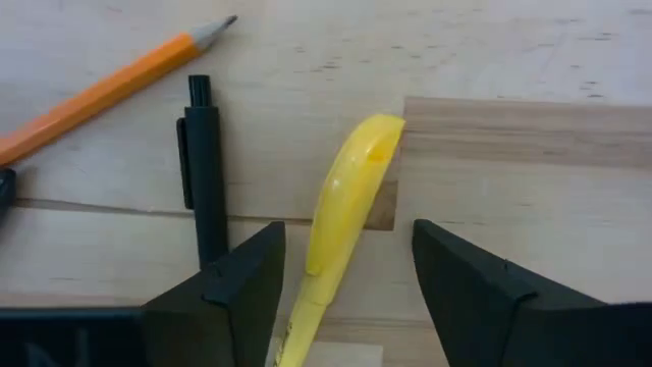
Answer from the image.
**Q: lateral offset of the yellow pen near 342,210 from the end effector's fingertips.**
Left: 0.006 m

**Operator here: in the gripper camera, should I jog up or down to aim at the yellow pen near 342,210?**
Up

